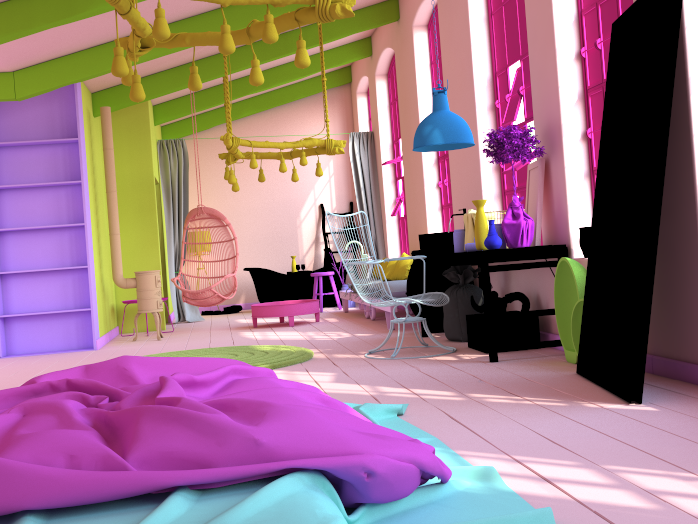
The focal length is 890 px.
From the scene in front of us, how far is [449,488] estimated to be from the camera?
3158 mm

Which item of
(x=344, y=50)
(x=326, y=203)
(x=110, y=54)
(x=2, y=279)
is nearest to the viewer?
(x=110, y=54)

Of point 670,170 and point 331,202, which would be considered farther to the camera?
point 331,202

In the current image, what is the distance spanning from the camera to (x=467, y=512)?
2.91 meters

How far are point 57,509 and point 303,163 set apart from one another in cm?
864

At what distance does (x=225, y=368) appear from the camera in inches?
139

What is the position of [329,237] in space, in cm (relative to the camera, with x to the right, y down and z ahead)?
(-35, -43, 1561)

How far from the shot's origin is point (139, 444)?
8.35 ft

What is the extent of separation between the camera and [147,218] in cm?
1195

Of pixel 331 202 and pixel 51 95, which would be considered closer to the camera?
pixel 51 95

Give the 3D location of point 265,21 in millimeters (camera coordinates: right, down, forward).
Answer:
(-504, -1450, 5318)

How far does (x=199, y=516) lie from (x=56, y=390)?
135cm

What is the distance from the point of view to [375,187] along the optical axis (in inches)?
543

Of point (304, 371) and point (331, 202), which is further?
point (331, 202)

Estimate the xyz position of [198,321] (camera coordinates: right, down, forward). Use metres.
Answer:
(-2.26, 0.89, 13.26)

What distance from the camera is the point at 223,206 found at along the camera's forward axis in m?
15.3

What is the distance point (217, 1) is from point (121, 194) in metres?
7.17

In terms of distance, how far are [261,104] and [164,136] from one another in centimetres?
175

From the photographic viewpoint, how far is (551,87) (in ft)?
22.0

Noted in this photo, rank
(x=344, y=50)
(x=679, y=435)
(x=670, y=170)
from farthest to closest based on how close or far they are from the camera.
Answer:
(x=344, y=50) > (x=670, y=170) > (x=679, y=435)

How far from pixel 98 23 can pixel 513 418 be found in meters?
5.82

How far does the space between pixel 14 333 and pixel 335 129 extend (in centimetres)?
746

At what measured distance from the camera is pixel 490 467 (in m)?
3.31
